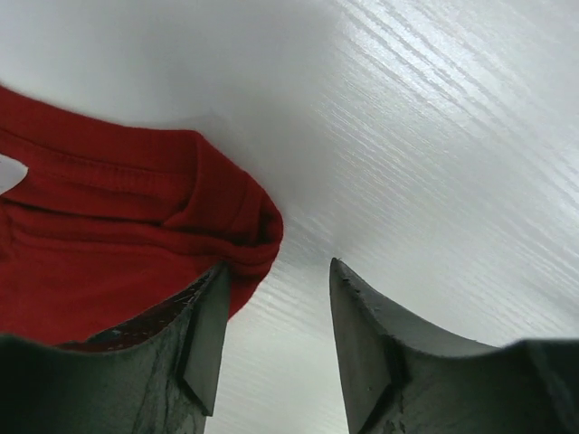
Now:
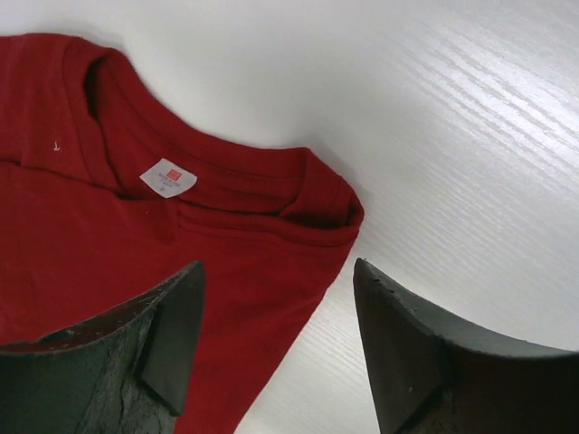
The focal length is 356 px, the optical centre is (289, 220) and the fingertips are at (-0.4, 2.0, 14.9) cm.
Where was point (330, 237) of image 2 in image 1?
[244, 254]
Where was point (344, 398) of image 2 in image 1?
[260, 415]
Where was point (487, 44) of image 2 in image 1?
out of view
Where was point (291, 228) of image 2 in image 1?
[187, 240]
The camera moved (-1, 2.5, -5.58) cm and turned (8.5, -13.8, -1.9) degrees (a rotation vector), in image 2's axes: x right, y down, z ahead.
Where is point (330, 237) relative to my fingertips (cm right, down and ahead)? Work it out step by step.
Same point in image 1: (244, 254)
Lens distortion: small
Without the rotation = (244, 254) rotated by (-8.5, 13.8, 1.9) degrees = (328, 308)
Shift in y = 308 - 237 = 71 px
Pixels from centre = 308 - 220 = 88 px
Depth = (focal length * move down - pixels from centre * move ahead) / shift = (356 * 2.5 - 88 * (-5.58)) / 71 = (890 - (-491.04)) / 71 = 1381.04 / 71 = 19.5 cm
Right of the camera = (x - centre x) * depth / focal length = (330 - 289) * 19.5 / 356 = 2.2 cm
Down from the camera = (y - centre y) * depth / focal length = (237 - 220) * 19.5 / 356 = 0.9 cm
Offset = (right, down, depth) - fingertips = (2.2, 0.9, 19.5) - (-0.4, 2.0, 14.9) = (2.6, -1.1, 4.6) cm
Between the fingers? no
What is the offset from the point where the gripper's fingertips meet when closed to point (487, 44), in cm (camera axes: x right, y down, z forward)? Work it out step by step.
Same point in image 1: out of view, so can't triangulate
Estimated depth ≈ 15.6 cm
Right of the camera ≈ 8.8 cm
Down from the camera ≈ -7.8 cm
Offset = (right, down, depth) - fingertips = (8.8, -7.8, 15.6) - (-0.4, 2.0, 14.9) = (9.2, -9.8, 0.7) cm
Between the fingers? no
